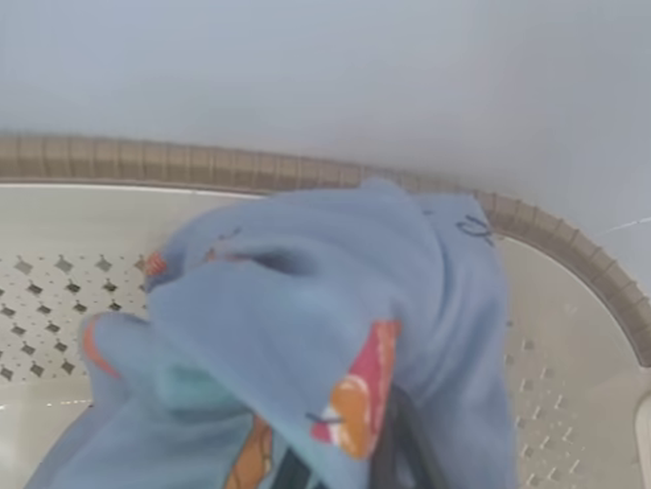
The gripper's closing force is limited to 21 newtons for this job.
From where this photo was taken, how far away is the spot at pixel column 0, row 349? (Unit: centimetres) Answer in JSON.

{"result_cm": 26.9}

Is the camera more than 10 cm away from the basket @ column 61, row 159? Answer in JSON.

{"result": true}

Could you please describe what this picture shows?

A light blue cloth with colourful printed designs is bunched up in a pale plastic basket with a brown rim, with dark gripper fingers partly visible at the bottom.

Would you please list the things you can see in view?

A blue printed cloth, a basket with a brown rim, and part of a dark gripper.

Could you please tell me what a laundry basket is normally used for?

It is normally used for holding and carrying clothes or other laundry.

What's the depth of the spot at pixel column 340, row 114 in this frame? (Unit: centimetres) Answer in JSON.

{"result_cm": 19.3}

Does the camera see the spot at pixel column 60, row 249 from a shorter distance than the spot at pixel column 440, row 94? Answer in JSON.

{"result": false}

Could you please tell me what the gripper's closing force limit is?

21 newtons

